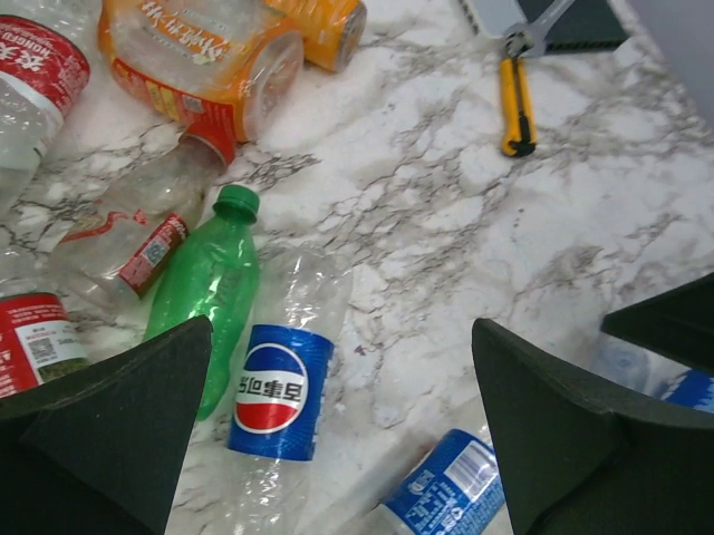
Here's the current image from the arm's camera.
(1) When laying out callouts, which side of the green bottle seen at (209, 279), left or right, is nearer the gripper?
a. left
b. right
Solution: b.
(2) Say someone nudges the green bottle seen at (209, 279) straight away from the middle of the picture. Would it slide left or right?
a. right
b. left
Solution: b.
